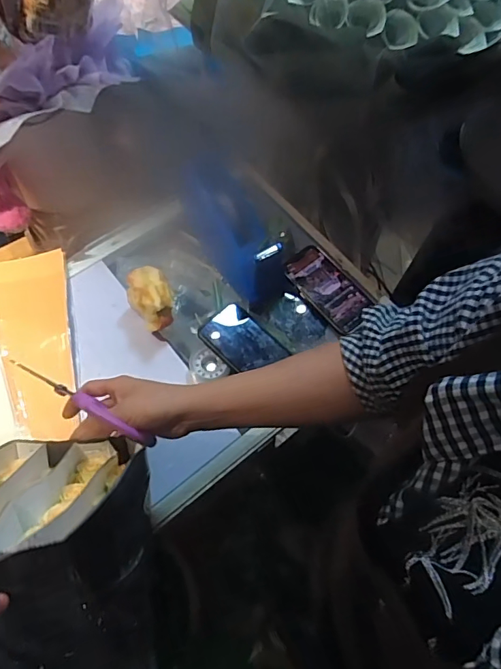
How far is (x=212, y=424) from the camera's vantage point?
45.7 cm

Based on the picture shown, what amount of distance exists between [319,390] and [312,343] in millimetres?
208

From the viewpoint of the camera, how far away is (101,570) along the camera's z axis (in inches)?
15.56

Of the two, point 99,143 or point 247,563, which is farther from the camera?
point 247,563

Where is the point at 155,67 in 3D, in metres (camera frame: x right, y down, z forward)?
(-0.176, -0.493, 0.844)

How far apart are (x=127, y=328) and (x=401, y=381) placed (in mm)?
398

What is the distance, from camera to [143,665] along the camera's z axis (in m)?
0.465

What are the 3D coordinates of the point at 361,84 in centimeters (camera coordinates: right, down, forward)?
(13.5, -30.4, 55.4)

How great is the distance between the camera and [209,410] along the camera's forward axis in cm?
44.5

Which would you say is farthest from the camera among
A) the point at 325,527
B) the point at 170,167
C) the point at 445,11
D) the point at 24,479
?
the point at 325,527

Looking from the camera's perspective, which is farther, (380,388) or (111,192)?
(111,192)

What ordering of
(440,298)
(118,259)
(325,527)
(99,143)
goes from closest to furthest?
(440,298), (118,259), (99,143), (325,527)

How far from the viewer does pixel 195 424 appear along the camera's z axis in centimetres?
45.4

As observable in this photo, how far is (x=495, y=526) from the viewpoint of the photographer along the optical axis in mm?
244

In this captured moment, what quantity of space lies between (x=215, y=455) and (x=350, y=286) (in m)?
0.312

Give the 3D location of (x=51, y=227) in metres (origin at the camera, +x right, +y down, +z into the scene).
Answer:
(-0.469, -0.252, 1.072)

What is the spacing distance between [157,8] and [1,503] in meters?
0.961

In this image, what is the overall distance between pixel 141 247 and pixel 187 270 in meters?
0.081

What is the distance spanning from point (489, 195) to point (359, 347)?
2.052 feet

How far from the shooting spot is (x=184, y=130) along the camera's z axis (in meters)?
0.987

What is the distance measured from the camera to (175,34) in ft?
2.708

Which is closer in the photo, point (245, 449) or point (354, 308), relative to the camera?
point (245, 449)

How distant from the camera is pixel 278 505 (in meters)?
1.191
